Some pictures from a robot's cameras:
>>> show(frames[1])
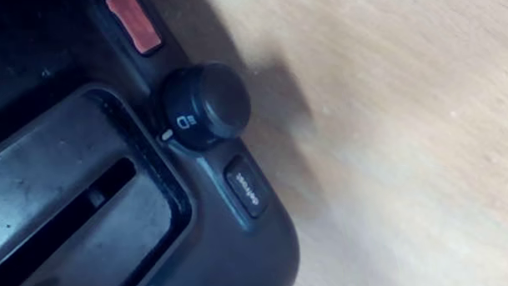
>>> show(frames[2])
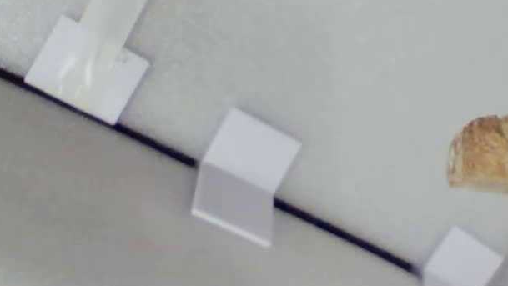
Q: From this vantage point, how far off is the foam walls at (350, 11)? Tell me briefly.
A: Close to 56.5 centimeters.
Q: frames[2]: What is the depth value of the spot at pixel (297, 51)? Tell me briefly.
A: Maybe 55.9 centimeters.
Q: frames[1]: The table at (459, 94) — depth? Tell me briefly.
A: 27.6 centimeters, roughly.
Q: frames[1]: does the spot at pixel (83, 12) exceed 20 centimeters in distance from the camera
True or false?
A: true
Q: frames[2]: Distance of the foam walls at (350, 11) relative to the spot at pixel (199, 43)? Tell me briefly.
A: About 14.4 centimeters, straight-line.
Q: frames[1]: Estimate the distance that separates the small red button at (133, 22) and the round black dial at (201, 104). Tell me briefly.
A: Best guess: 4.5 centimeters.
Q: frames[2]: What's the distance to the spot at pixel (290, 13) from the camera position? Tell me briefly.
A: That's 55.2 centimeters.
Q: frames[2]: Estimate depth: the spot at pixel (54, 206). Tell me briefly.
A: Estimated at 44.6 centimeters.
